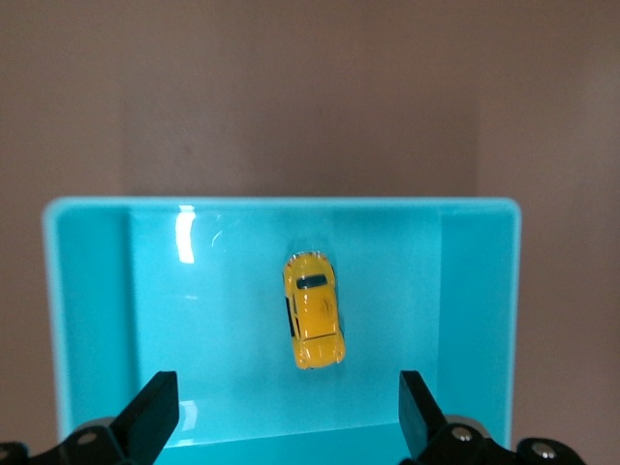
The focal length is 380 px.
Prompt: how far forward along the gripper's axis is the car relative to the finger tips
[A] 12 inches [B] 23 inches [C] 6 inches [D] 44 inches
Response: C

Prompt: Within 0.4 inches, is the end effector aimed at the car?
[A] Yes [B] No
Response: B

